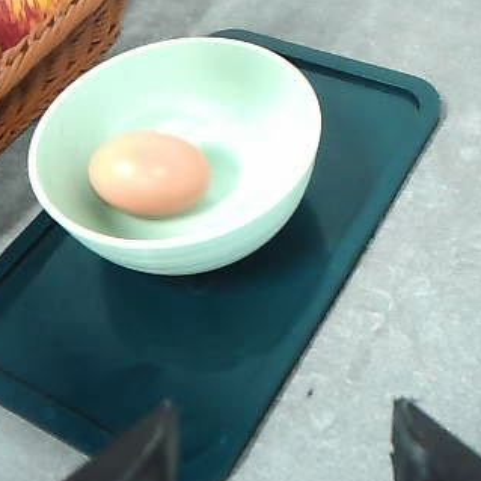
1. I need the width of the egg. I need it in inches.
It measures about 2.3 inches.
2. Is the bowl located at (226, 95) small enough across to fit a 2 inches opening? (Y/N)
N
3. depth of the egg
I need it in inches.
Estimated at 12.8 inches.
